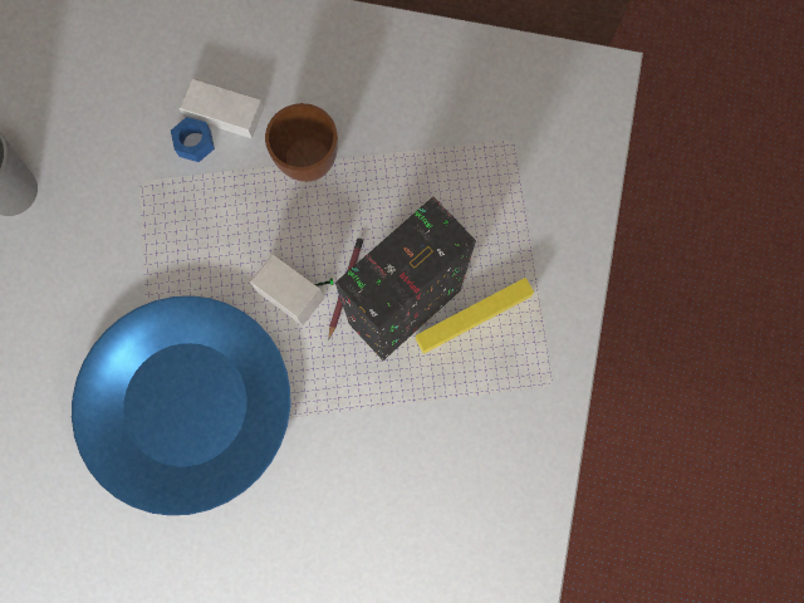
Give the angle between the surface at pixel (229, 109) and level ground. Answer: 0 degrees
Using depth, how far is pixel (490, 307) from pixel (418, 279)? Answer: 17.5cm
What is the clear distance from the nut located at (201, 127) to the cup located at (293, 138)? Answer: 6.7cm
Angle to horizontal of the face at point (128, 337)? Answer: 19 degrees
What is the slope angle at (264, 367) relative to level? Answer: 19 degrees
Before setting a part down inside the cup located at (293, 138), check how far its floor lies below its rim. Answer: 5.6cm
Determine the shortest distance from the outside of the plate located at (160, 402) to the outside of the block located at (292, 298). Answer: 2.5cm
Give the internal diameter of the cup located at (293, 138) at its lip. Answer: 6.4cm
